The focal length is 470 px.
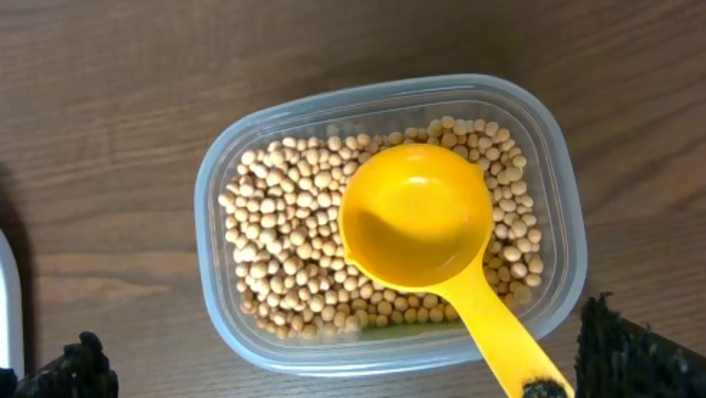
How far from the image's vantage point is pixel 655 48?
0.269m

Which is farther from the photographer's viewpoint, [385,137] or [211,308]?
[385,137]

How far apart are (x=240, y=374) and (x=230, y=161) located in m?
0.133

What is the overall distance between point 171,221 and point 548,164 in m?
0.213

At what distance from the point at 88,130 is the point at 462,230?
245 mm

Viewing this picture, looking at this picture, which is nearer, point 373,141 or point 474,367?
point 373,141

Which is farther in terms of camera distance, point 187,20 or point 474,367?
point 187,20

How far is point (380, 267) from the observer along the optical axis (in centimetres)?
20.3

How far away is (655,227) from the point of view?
257 mm

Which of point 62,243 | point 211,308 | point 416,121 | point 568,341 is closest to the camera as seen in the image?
point 211,308

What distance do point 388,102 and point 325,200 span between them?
0.054 meters

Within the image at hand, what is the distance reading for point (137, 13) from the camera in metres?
0.300

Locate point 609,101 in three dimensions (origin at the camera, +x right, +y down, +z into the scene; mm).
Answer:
(143, -55, 267)

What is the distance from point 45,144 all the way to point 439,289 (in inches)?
10.66

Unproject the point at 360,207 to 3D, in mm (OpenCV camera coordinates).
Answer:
(3, 4, 215)

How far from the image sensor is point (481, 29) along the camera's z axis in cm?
27.8

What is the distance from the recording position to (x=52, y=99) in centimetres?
29.9

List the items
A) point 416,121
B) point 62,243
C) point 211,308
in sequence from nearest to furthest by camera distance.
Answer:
point 211,308, point 416,121, point 62,243

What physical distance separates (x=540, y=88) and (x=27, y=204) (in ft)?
1.073

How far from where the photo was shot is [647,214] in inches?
10.15

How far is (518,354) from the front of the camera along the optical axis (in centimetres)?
18.0

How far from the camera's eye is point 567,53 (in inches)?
10.72

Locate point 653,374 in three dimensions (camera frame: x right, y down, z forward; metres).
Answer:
(0.046, 0.027, 0.072)
